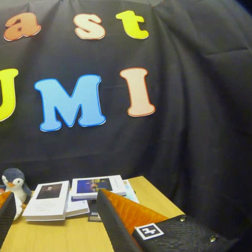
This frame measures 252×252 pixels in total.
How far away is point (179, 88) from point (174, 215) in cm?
82.2

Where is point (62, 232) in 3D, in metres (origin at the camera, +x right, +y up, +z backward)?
(-0.183, -0.459, -0.465)

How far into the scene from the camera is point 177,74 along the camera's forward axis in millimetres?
1034

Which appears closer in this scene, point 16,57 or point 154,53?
point 16,57

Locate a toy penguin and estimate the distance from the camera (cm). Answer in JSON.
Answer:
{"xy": [14, 183], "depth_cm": 54.2}

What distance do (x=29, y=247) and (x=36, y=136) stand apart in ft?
2.111

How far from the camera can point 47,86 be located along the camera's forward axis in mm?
783

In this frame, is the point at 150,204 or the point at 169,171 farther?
the point at 169,171

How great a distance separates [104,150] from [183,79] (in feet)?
2.432

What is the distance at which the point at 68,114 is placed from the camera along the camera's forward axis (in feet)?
2.735

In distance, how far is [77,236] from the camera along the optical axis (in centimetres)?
45.4

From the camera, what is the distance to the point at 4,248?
0.976 ft

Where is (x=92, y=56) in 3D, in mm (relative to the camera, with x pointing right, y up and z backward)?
(-158, 466, -877)

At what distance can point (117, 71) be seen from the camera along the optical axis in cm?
93.2

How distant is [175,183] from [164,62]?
91.6 centimetres

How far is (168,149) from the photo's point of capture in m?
1.045

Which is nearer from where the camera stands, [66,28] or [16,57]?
[16,57]

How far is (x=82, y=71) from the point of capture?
0.855 m
